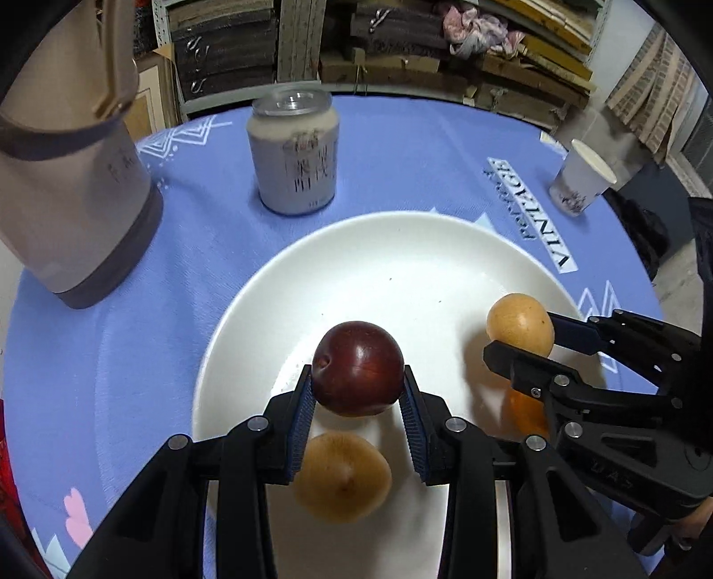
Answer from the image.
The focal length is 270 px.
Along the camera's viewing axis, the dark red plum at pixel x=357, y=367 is 3.8 in out.
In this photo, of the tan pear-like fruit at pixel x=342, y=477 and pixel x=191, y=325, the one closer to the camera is the tan pear-like fruit at pixel x=342, y=477.
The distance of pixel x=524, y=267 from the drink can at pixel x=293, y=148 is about 7.0 in.
